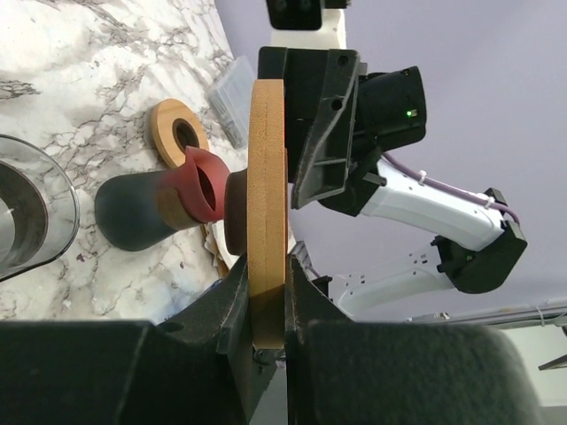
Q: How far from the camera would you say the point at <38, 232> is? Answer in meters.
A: 0.212 meters
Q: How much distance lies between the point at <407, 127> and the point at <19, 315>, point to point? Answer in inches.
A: 14.8 inches
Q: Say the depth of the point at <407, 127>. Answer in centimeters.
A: 32.8 centimeters
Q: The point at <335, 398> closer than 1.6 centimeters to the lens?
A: no
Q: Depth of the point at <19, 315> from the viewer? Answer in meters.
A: 0.281 meters
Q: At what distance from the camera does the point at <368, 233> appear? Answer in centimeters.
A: 89.7 centimeters
